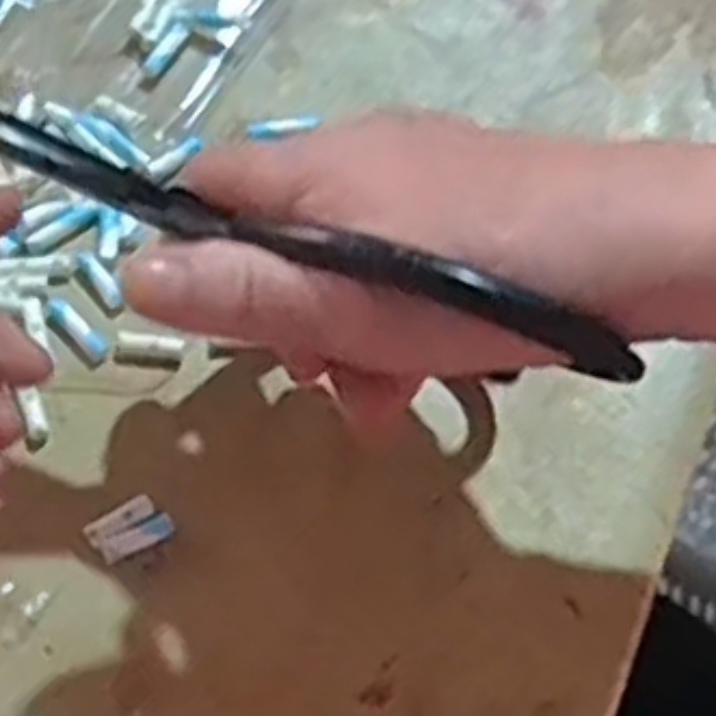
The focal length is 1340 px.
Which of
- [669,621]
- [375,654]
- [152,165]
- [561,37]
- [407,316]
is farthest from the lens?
[669,621]

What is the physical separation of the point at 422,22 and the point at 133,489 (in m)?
0.201

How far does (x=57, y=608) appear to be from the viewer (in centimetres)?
36.6

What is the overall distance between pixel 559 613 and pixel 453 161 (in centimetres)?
14.4

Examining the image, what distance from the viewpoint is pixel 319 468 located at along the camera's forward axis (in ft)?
1.299

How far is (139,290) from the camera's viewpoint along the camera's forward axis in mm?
296

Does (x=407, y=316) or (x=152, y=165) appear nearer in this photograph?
(x=407, y=316)

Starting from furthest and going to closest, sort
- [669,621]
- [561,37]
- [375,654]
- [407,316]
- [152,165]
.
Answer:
[669,621], [561,37], [152,165], [375,654], [407,316]

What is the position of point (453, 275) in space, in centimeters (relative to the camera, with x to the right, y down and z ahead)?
(1.9, -1.7, 28.1)

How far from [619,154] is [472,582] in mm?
139

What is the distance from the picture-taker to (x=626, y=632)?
1.259ft

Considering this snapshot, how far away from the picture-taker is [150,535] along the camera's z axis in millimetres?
376

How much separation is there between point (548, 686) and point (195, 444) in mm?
119

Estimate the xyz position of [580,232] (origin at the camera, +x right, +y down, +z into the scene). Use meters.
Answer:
(0.046, -0.026, 0.288)

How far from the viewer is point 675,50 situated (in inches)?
18.75

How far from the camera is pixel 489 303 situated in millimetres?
282

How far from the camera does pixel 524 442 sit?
0.405 m

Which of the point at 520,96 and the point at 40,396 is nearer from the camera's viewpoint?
the point at 40,396

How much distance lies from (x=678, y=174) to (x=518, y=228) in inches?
1.54

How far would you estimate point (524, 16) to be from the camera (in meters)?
0.479

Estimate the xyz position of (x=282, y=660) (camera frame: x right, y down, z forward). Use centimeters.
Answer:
(-2.1, 8.3, 37.1)

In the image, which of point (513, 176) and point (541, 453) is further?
point (541, 453)
